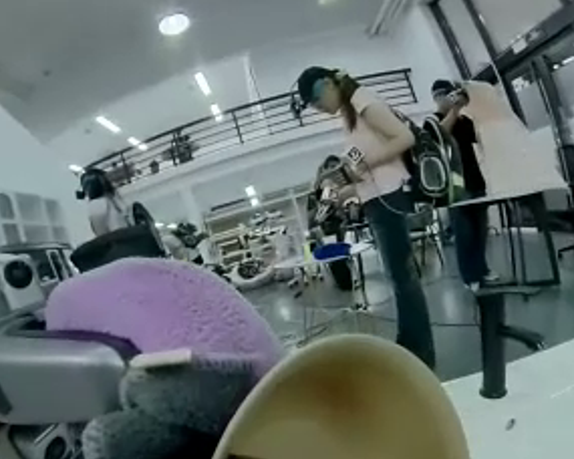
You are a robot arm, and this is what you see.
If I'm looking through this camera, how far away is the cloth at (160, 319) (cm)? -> 8.3 centimetres
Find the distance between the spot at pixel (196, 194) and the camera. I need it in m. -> 6.298 metres
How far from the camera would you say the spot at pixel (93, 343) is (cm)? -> 7.5 centimetres
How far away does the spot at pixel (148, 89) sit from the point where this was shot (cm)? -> 582.7 centimetres
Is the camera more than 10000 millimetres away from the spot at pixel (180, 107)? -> no
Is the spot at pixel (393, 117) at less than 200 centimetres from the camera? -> yes
